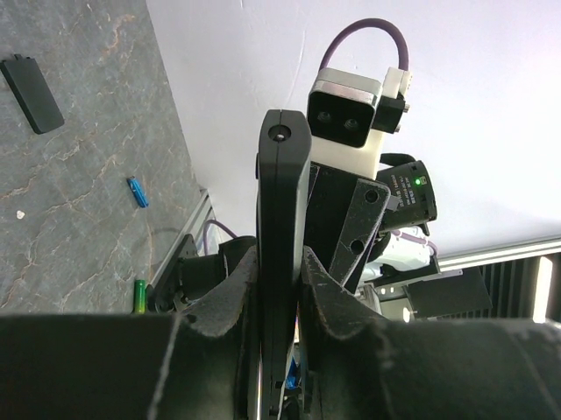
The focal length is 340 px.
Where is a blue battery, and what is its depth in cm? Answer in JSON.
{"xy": [135, 185], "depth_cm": 42.4}
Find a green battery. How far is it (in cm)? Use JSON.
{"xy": [138, 283], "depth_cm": 39.1}
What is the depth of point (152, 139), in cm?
51.9
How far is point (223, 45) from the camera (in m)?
0.663
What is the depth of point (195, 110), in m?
0.704
